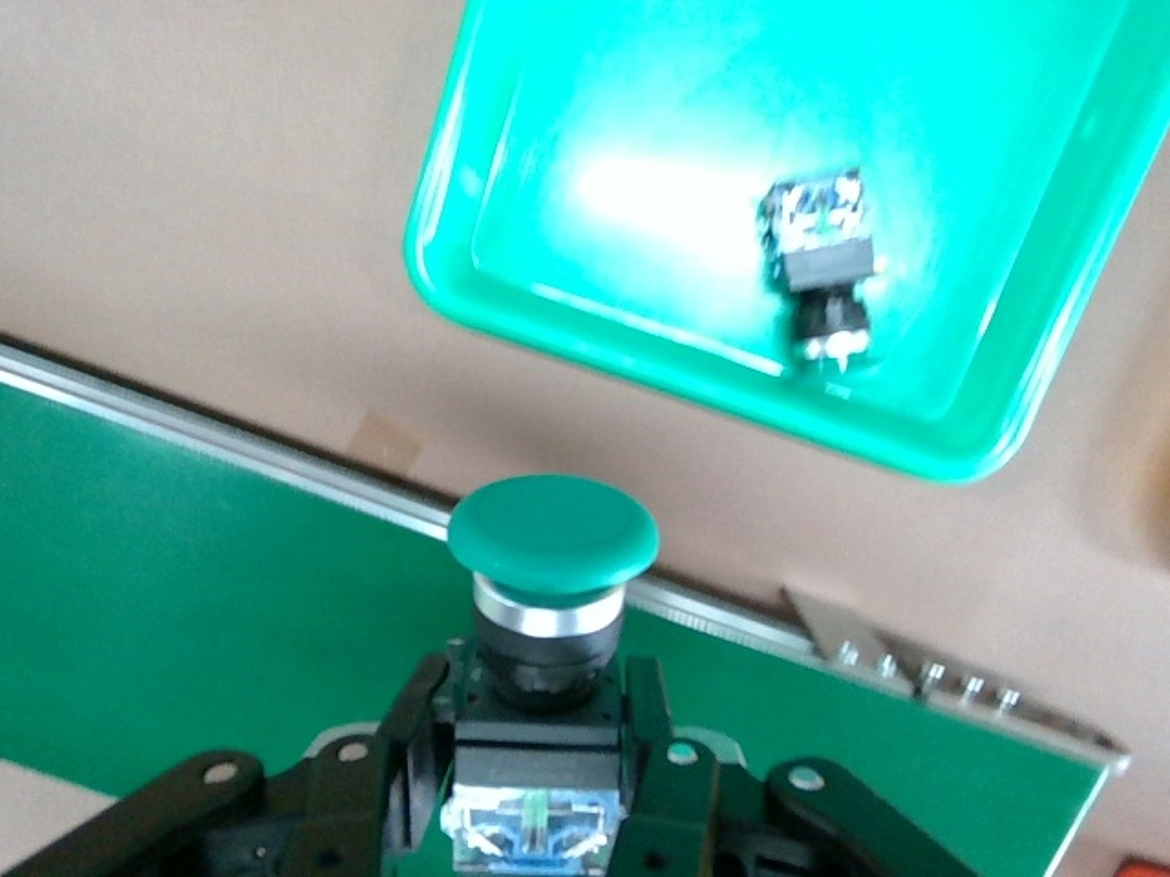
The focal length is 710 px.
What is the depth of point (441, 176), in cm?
27.0
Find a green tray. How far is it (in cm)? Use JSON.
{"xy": [615, 136], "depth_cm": 28.3}
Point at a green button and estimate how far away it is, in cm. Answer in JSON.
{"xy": [554, 539], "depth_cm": 13.8}
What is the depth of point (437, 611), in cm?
25.0
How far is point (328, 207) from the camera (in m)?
0.297
